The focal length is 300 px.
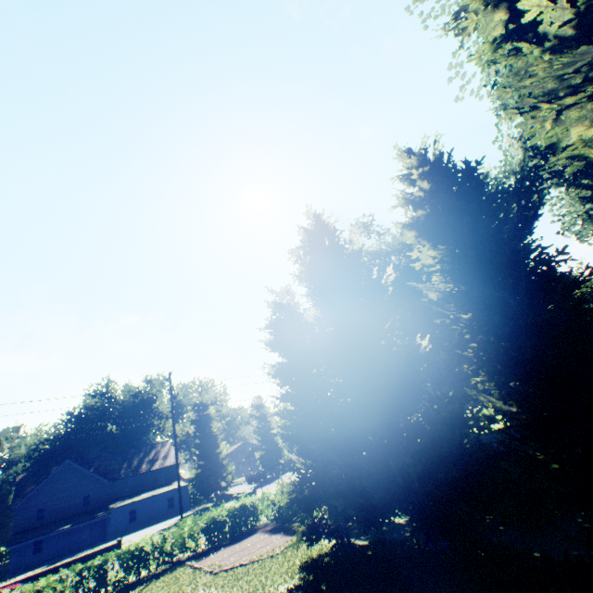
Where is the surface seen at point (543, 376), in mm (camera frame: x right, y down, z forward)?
(5664, 1838, 6801)

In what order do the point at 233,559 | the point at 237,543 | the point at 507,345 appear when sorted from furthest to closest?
the point at 237,543 > the point at 233,559 > the point at 507,345

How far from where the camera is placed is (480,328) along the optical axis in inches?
305

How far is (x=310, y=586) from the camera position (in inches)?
386

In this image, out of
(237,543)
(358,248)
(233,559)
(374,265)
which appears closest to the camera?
(358,248)

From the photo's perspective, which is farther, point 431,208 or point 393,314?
point 393,314

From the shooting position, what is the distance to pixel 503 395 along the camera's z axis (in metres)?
7.04

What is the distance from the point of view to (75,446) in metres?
55.2

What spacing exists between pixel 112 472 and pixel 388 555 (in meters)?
52.1

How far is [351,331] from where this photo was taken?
1148 centimetres

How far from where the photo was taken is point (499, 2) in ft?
25.1

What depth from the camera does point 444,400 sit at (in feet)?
34.7

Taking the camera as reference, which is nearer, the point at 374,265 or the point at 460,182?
the point at 460,182

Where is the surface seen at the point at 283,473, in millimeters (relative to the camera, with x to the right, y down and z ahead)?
(-2431, 34305, 57625)

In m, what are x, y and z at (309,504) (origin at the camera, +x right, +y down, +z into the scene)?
(0.53, 8.14, 11.61)

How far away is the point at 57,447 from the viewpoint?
57000 mm

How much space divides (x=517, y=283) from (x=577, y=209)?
18247 mm

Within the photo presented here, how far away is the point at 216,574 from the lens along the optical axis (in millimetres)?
13742

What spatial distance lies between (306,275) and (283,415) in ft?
20.6

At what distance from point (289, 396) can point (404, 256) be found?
2152cm

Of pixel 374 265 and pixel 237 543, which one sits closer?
pixel 237 543

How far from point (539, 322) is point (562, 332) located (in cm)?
57

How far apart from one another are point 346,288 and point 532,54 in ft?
28.4
